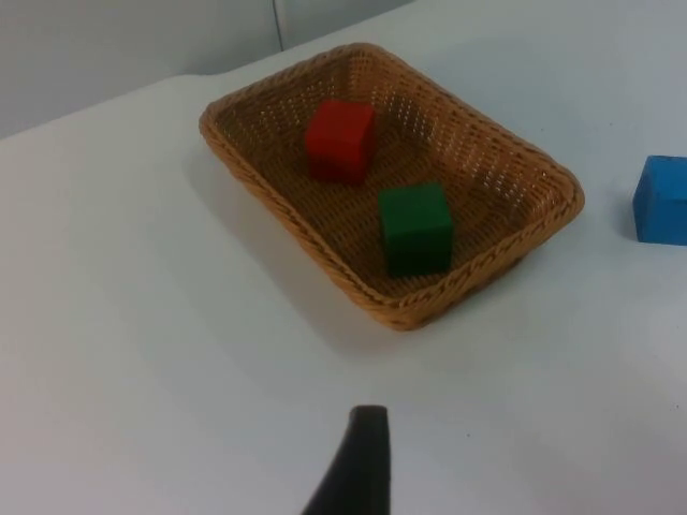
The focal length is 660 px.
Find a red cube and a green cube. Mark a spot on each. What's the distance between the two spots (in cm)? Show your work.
Red cube: pixel (339, 136), depth: about 54.3 cm
Green cube: pixel (413, 211), depth: about 48.0 cm
Gap across the image: about 8.7 cm
Depth gap = 54.3 - 48.0 = 6.3 cm
Total distance = sqrt(gap across the image^2 + depth gap^2) = sqrt(8.7^2 + 6.3^2) = 10.7 cm
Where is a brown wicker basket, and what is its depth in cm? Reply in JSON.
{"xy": [511, 197], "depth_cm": 53.0}
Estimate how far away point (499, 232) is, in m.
0.528
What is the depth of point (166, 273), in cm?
54.4
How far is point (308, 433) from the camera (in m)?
0.439
